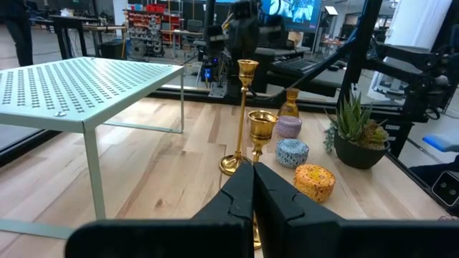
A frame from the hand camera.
**Question:** Seen from the camera, would moving leftward make the gripper's sideways miss of the orange patterned puck worse?
**Answer:** yes

**Question:** Does dragging the orange patterned puck rightward take it away from the middle of the image?
**Answer:** yes

